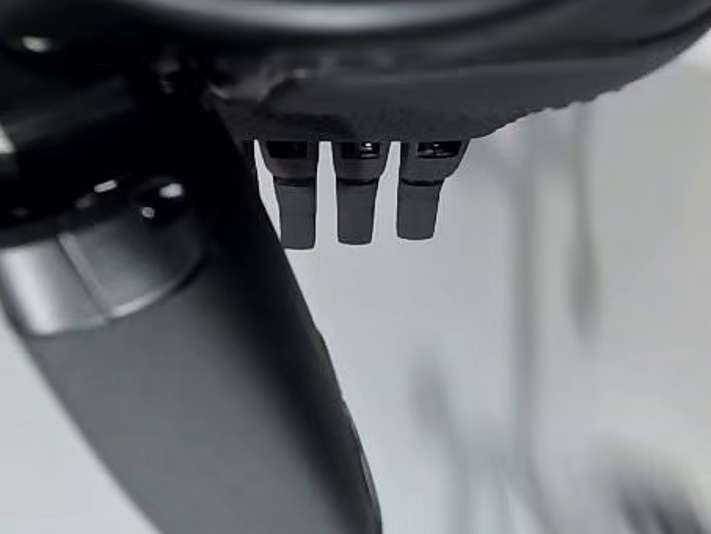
sensor-to-spot at pixel (284, 484) distance (centimetres) = 7.2
the spot at pixel (239, 471) depth estimate (centimetres) = 6.9
the spot at pixel (132, 357) depth (from camera) (centimetres) = 5.5
distance from camera to the spot at pixel (278, 420) (centimetres) = 6.6
sensor-to-spot at pixel (311, 434) distance (centimetres) = 7.2
the spot at pixel (239, 51) → the spot at pixel (244, 373) length (centimetres) = 3.9
